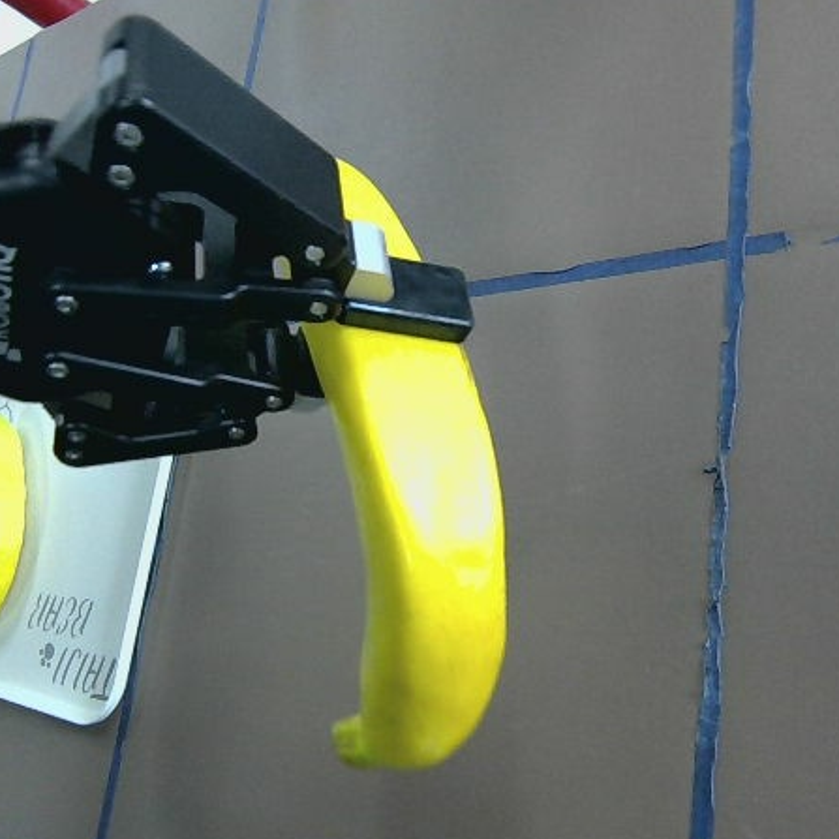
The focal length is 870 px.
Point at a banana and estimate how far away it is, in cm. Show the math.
Pixel: (404, 400)
Endpoints: (397, 334), (427, 765)
Apparent size = √((427 − 397)² + (765 − 334)²) = 432 px
True size ≈ 11.5 cm
Distance from the camera = focal length × true size ÷ apparent size = 870 × 11.5 ÷ 432 = 23.2 cm
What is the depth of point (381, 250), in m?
0.213
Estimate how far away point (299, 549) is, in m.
0.545
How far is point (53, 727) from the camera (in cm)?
64.4
